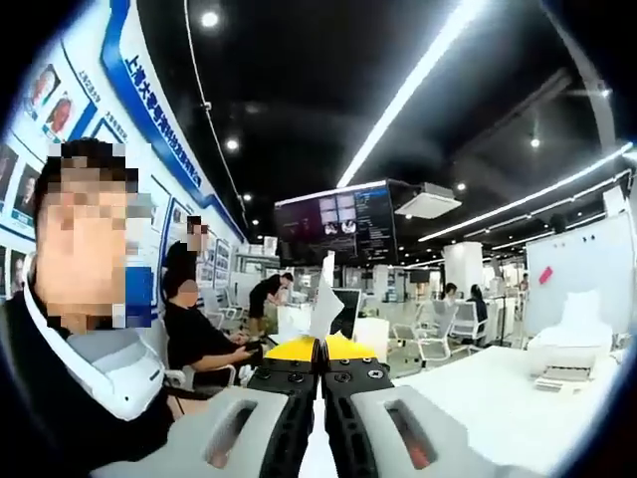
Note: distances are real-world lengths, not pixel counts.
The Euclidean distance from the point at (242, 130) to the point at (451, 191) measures 11 feet.
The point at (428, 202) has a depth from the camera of 10 feet.
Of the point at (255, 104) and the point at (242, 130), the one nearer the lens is the point at (255, 104).
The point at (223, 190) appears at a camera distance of 11 feet.
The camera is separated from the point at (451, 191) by 10 feet.
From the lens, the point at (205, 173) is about 8 feet away.
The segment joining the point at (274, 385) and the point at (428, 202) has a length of 12 feet.
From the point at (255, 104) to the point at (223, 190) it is 6 feet.
